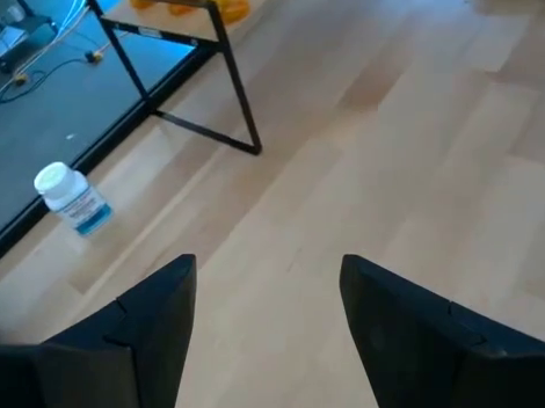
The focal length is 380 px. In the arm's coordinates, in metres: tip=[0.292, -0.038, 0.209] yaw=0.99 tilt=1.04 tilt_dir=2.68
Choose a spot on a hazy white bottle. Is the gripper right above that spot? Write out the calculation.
Hazy white bottle: at (71, 201)
Going straight down, the gripper lands: below the picture
Error right in the picture ≈ -0.229 m
Error up in the picture ≈ 0.214 m
Picture right, in the arm's axes = (cos(yaw), sin(yaw)) = (cos(0.99), sin(0.99)) = (0.549, 0.836)
Picture up, in the arm's axes = (-sin(yaw), cos(yaw)) = (-0.836, 0.549)
Move = error right × picture right + error up × picture up = -0.229 × (0.549, 0.836) + 0.214 × (-0.836, 0.549) = (-0.305, -0.074) m
New position = tip + move = (0.292, -0.038) + (-0.305, -0.074) = (-0.013, -0.112) m
Distance to move = √((-0.305)² + (-0.074)²) = 0.314 m
Lined up (within 0.02 m)? 0.314 ≥ 0.02, so no
